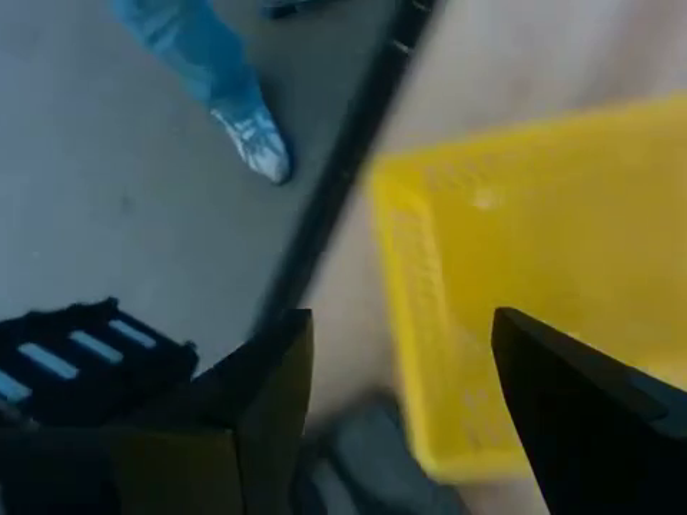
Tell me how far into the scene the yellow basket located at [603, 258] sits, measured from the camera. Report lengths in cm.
About 20.1 cm
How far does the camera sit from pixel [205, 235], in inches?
About 11.3 in
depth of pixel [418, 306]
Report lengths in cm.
About 19.2 cm
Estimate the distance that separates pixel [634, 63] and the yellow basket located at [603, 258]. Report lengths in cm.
About 8.6 cm
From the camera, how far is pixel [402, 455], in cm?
About 22.9 cm
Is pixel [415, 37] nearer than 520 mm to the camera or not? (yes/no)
Yes
